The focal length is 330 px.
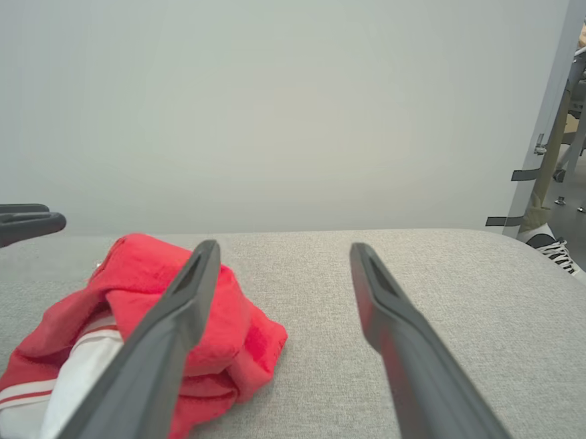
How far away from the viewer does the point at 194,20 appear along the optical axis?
0.523m

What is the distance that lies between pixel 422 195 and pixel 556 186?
1.465m

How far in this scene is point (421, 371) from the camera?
0.067 m

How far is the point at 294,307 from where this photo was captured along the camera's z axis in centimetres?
31.4

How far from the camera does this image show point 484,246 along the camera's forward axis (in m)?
0.439

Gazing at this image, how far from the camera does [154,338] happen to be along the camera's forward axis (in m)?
0.070

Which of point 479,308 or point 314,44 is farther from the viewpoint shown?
point 314,44

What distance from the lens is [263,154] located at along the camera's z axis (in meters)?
0.621

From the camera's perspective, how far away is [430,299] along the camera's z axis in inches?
12.94

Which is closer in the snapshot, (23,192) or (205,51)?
(205,51)

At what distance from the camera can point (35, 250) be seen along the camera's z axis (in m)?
0.418

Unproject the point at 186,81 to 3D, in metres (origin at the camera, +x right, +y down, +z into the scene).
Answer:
(-0.188, -0.246, 0.568)

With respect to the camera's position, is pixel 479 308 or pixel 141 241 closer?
pixel 141 241

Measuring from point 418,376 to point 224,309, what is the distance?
5.69 inches

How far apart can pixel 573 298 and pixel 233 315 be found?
1.187 ft

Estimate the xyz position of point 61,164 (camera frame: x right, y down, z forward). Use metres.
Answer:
(-0.490, -0.118, 0.656)

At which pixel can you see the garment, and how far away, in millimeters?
[127, 282], 184 millimeters

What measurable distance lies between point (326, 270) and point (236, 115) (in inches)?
14.11
